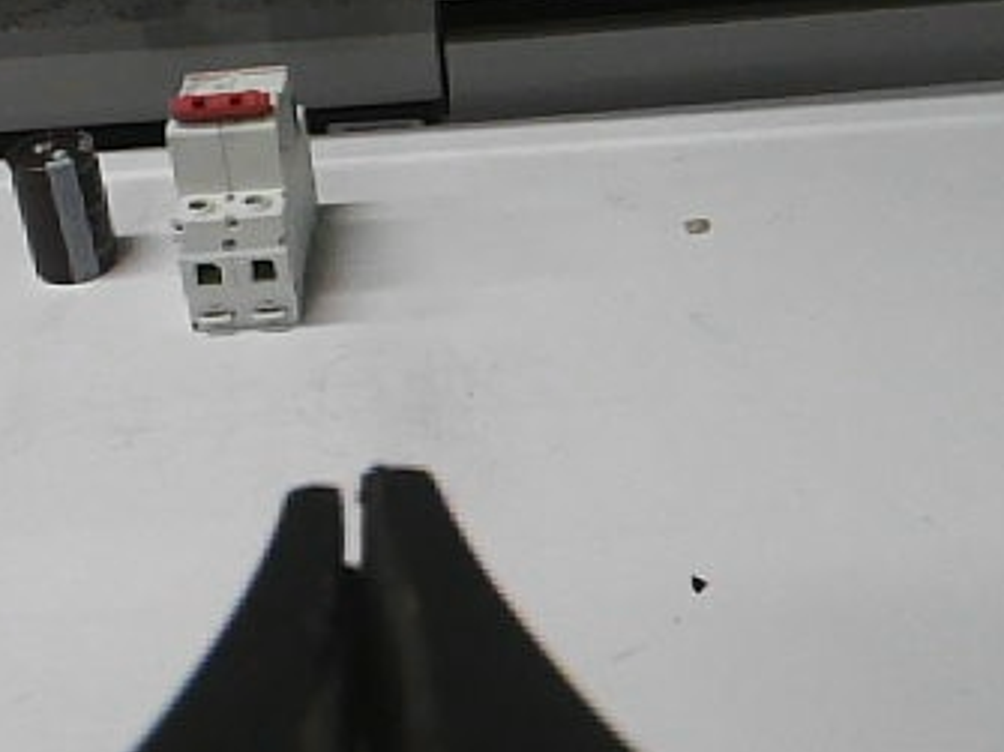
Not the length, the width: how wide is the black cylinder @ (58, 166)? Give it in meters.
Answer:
0.028 meters
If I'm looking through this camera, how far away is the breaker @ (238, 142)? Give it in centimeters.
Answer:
45.3 centimeters
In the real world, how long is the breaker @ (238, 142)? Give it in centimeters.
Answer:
8.4 centimeters
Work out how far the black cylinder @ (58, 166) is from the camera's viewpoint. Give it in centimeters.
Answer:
48.5 centimeters
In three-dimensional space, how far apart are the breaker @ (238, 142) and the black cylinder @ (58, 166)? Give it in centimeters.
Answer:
6.9 centimeters
